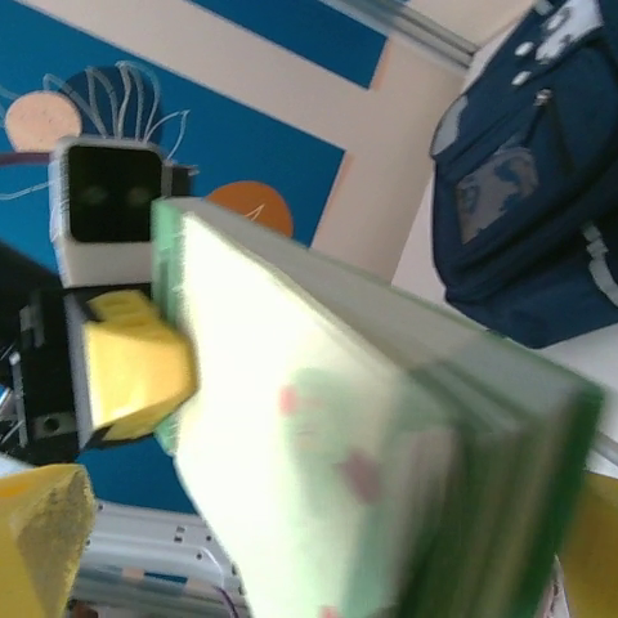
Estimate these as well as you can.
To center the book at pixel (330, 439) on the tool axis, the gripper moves 0.1 cm right and 1.1 cm up.
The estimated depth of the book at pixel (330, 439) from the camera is 9.0 cm.
